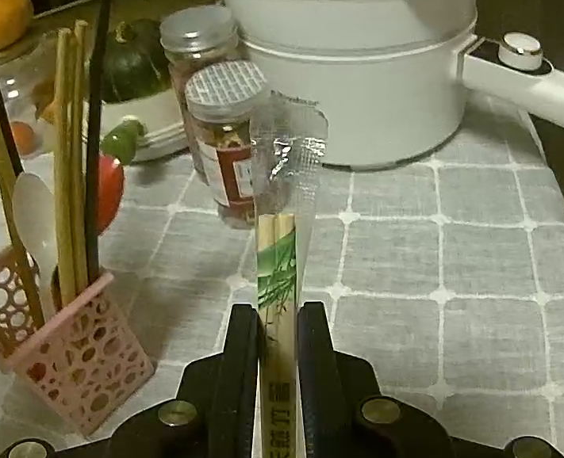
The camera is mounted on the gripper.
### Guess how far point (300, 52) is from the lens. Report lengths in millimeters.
Roughly 333 millimeters.

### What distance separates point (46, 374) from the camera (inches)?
Roughly 8.9 inches.

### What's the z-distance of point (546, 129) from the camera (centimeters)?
Roughly 49.8 centimeters.

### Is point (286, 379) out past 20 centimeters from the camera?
Nope.

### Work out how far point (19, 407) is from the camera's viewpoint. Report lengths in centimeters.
Roughly 28.5 centimeters.

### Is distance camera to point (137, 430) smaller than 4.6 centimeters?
Nope.

